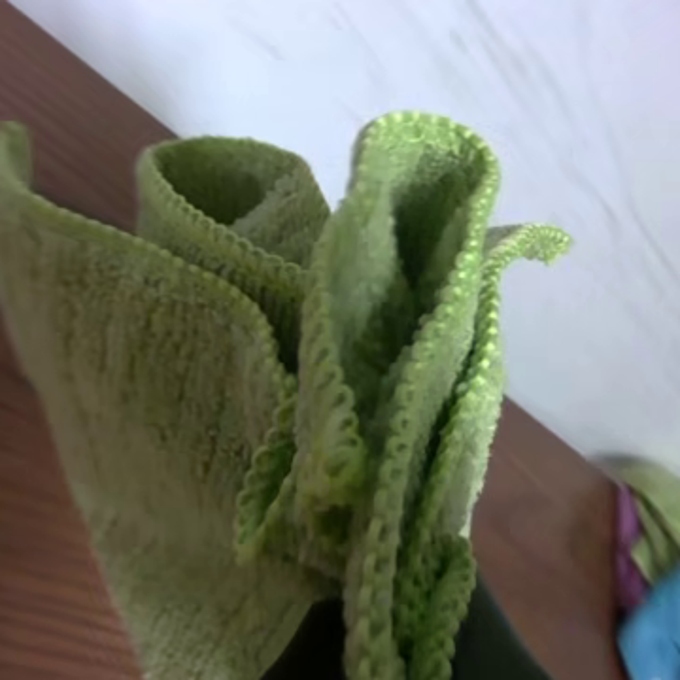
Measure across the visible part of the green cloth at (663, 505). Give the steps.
Real size ~ 11.7 cm
Endpoints: (655, 463), (676, 565)
Apparent size = sqrt((676 - 655)**2 + (565 - 463)**2) = 104 px
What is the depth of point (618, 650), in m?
0.587
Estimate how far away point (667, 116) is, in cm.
32.7
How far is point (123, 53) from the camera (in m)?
0.293
